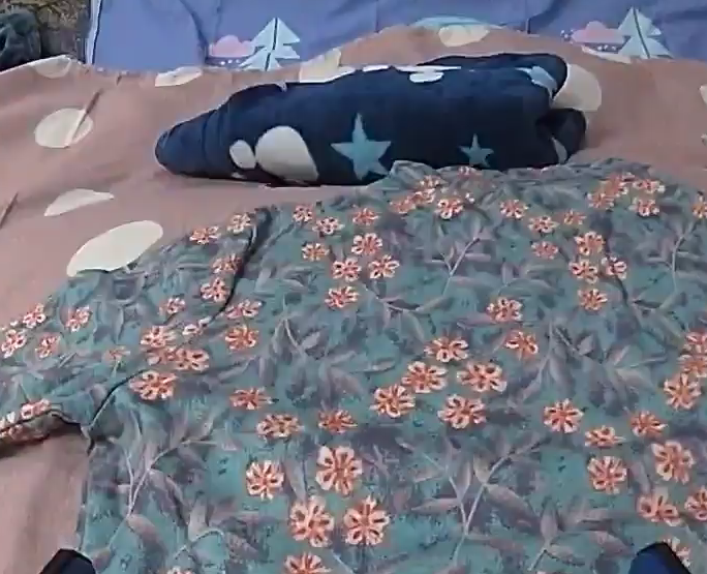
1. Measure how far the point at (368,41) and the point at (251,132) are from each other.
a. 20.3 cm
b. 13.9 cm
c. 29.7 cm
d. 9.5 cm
c.
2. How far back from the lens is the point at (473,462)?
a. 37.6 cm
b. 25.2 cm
b.
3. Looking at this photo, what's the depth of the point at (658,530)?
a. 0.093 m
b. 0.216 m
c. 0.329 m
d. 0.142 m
b.
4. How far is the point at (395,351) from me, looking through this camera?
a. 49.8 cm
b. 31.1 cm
b.
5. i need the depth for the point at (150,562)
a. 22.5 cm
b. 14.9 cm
a.
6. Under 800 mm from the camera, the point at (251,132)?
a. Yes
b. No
a.
